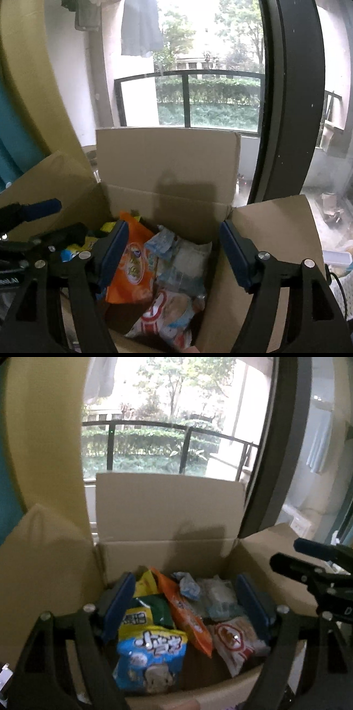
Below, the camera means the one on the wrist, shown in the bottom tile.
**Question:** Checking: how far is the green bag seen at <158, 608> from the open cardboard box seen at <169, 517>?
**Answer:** Around 14.2 cm.

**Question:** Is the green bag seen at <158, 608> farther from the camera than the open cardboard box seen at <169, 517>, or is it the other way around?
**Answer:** My answer is the open cardboard box.

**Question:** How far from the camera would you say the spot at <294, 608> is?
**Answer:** It's about 18.1 cm away.

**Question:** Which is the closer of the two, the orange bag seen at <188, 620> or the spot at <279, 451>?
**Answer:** Going with the orange bag seen at <188, 620>.

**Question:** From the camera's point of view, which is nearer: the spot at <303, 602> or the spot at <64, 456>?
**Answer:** The spot at <64, 456> is nearer.

